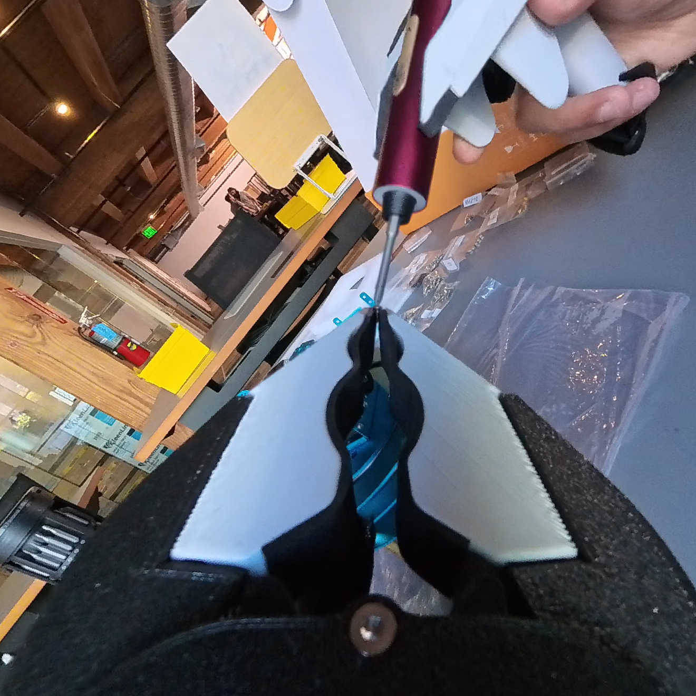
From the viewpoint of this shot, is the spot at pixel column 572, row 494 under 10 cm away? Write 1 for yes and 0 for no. 1
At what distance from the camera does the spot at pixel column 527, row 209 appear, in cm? 39.5 cm
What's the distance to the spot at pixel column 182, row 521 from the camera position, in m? 0.070 m
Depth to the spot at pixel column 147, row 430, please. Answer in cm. 146.2 cm
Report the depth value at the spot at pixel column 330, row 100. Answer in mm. 509 mm
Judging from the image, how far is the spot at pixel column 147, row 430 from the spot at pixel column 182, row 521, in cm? 154.7 cm
